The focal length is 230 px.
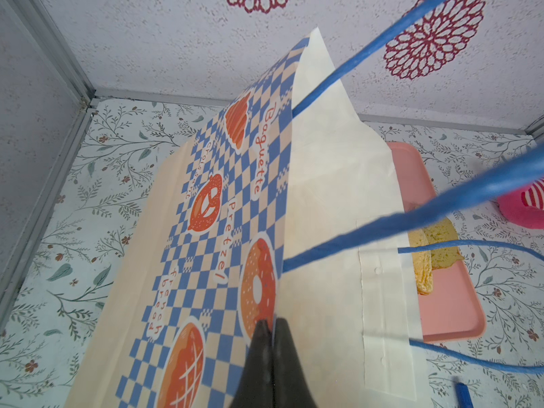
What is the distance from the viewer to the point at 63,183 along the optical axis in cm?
42.6

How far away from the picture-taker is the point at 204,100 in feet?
1.80

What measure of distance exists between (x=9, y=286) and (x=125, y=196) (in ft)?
0.69

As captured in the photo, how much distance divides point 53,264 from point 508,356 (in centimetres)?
76.0

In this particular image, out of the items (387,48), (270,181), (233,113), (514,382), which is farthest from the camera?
(387,48)

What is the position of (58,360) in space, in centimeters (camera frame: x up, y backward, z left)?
(-20.1, -31.8, 29.2)

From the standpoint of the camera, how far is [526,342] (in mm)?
397

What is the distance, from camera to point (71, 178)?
426 millimetres

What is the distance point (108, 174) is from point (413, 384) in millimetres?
531

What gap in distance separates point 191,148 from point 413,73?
559mm

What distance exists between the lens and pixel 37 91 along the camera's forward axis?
0.44 metres

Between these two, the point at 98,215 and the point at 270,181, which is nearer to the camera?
the point at 270,181

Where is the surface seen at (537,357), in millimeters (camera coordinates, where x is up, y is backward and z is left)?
(-244, -389, -453)

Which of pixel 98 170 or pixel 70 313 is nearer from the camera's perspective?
pixel 70 313

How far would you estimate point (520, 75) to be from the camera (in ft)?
1.72

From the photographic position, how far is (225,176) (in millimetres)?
168

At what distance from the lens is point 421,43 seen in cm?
46.7

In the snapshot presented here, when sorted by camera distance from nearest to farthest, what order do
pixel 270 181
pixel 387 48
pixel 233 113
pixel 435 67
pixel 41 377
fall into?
pixel 270 181 → pixel 233 113 → pixel 41 377 → pixel 387 48 → pixel 435 67

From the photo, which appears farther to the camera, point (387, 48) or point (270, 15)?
point (387, 48)

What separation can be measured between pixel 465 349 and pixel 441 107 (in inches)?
21.03

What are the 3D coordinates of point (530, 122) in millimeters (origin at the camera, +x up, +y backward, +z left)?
(217, -646, -739)

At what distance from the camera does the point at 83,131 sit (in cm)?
47.7

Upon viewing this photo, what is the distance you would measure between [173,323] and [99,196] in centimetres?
37.4
